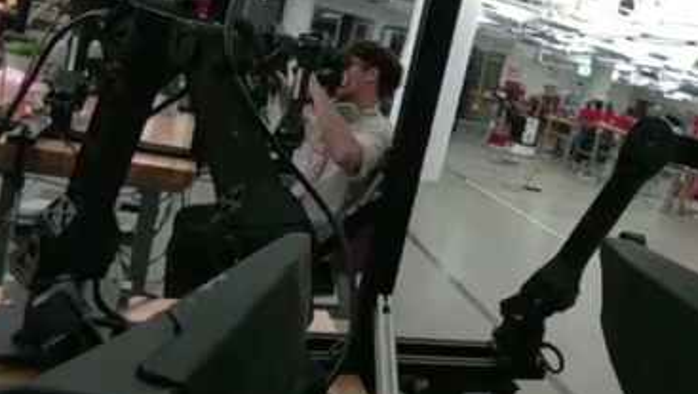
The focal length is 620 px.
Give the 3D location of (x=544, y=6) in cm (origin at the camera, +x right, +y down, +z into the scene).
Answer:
(178.9, -173.8, 539.4)

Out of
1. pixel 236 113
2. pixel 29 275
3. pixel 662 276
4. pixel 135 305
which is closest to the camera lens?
pixel 662 276

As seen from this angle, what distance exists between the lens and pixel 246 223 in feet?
1.850

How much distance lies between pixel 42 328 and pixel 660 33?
570.2 cm

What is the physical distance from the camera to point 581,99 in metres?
5.539

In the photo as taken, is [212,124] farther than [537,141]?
No

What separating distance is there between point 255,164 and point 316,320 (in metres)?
0.427

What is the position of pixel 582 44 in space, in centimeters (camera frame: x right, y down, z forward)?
(215.7, -140.3, 543.3)

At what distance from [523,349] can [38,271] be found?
0.627 metres

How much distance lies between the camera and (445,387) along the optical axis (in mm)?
852

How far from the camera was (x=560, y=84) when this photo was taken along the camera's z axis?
18.204 ft

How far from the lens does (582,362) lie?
9.809 ft

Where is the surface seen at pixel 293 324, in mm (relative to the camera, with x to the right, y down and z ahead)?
(-8, 19, 95)

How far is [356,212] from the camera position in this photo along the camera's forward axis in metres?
0.771

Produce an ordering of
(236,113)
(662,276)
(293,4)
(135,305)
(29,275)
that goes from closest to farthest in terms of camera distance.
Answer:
(662,276)
(236,113)
(29,275)
(135,305)
(293,4)

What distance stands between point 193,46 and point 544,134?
17.661 ft

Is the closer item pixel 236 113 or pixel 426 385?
pixel 236 113

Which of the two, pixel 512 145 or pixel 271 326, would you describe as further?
pixel 512 145

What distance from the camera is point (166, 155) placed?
1.813 metres

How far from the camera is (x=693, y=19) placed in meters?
5.088

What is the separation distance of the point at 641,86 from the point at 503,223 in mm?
1883

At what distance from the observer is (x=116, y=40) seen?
638 millimetres

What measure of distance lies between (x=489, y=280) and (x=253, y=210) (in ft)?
11.522
